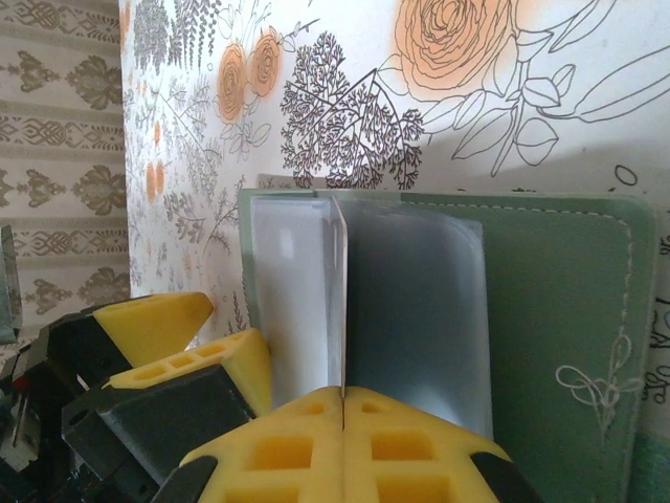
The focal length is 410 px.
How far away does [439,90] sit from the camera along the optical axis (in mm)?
105

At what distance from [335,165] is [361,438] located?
3.88 inches

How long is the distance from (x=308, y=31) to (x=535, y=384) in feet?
0.46

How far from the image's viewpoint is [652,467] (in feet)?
0.23

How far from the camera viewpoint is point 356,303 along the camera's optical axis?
0.13 metres

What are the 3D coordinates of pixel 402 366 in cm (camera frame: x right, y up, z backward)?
(1.8, -3.2, -11.5)

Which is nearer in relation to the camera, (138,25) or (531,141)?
(531,141)

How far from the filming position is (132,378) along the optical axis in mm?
137

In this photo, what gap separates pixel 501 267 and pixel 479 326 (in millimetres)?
14

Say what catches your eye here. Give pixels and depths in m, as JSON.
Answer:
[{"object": "sage-green card holder", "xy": [545, 315], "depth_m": 0.082}]

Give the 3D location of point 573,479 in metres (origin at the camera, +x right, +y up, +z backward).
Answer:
(0.047, -0.045, -0.080)

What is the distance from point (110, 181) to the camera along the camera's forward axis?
564 mm

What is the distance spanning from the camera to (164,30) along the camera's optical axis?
12.61 inches

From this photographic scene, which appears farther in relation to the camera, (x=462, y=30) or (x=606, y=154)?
(x=462, y=30)

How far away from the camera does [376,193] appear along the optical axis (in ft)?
0.40

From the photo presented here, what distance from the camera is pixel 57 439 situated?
0.15 m

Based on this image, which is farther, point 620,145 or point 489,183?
point 489,183
